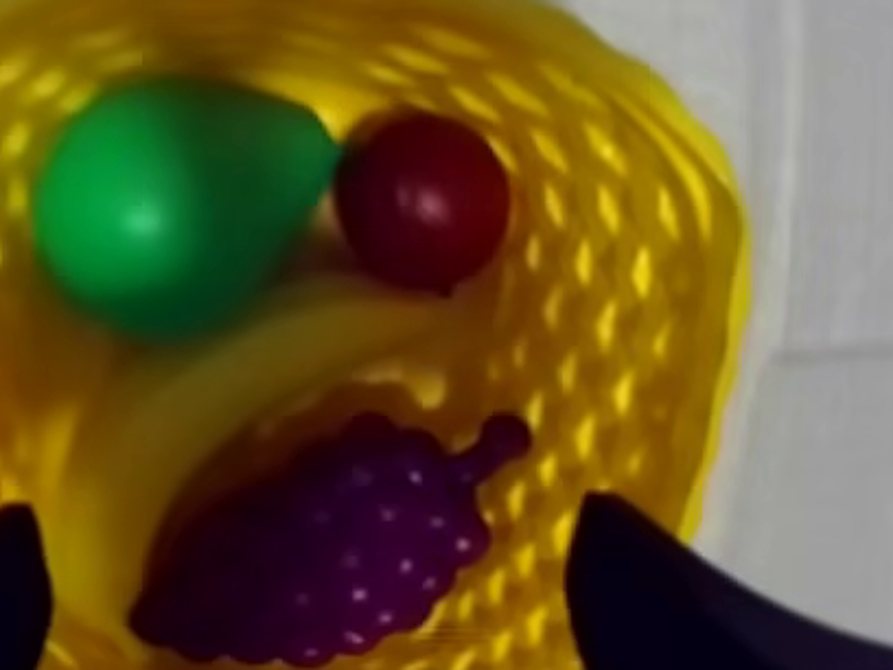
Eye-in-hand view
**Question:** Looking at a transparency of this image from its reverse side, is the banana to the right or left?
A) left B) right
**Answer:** B)

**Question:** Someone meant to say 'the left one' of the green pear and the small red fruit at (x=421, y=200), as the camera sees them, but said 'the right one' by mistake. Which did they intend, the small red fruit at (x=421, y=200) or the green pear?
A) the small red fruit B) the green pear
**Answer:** B)

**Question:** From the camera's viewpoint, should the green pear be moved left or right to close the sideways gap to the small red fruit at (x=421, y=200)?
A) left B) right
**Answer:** B)

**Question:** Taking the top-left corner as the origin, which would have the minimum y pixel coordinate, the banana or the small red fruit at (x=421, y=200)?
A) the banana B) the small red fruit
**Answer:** B)

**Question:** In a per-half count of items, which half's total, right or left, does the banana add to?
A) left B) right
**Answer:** A)

